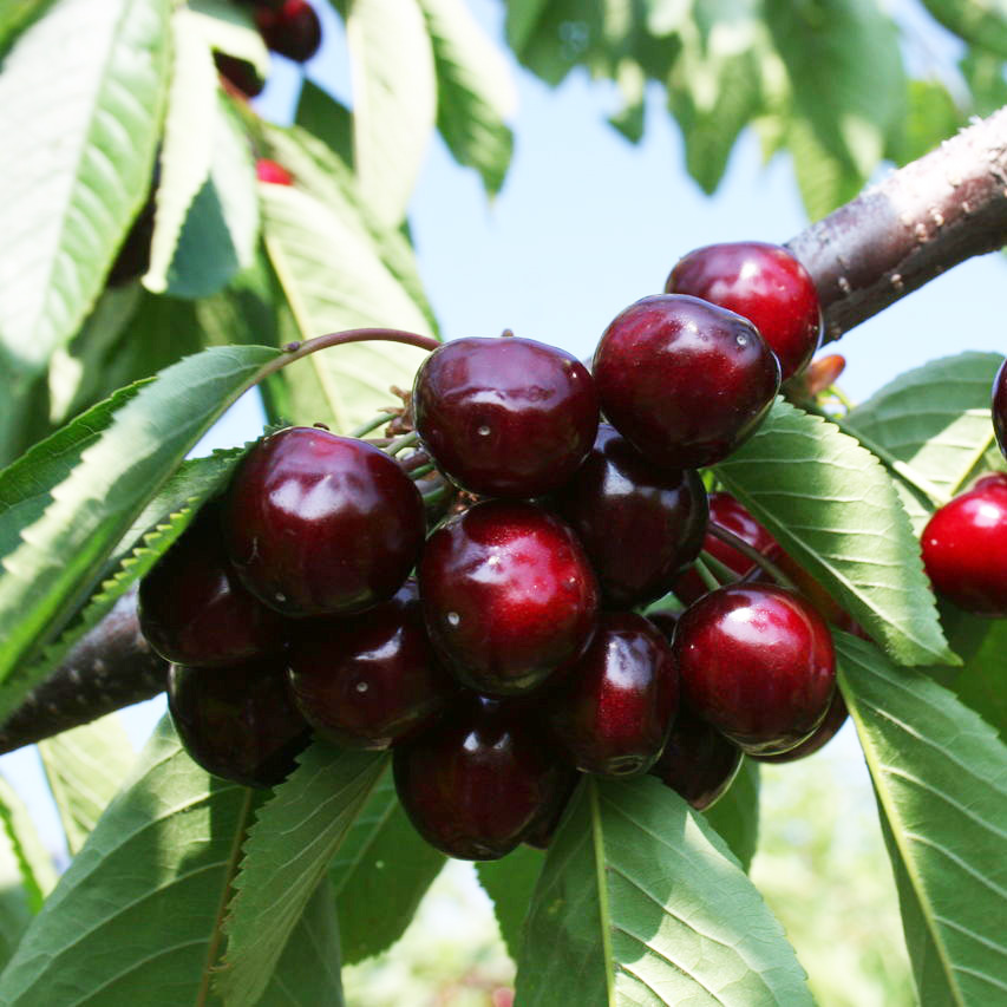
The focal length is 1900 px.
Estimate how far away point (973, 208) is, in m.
0.319
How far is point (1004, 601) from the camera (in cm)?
28.4
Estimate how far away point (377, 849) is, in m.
0.337
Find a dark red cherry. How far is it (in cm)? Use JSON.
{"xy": [321, 523], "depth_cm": 24.1}
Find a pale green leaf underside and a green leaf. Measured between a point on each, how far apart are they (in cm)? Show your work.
Pale green leaf underside: at (648, 911), depth ~ 25.6 cm
Green leaf: at (839, 528), depth ~ 26.5 cm
Offset across the image ~ 5.8 cm
Depth offset = 26.5 - 25.6 = 0.9 cm
Straight-line distance = sqrt(offset across the image**2 + depth offset**2) = sqrt(5.8**2 + 0.9**2) = 5.9 cm
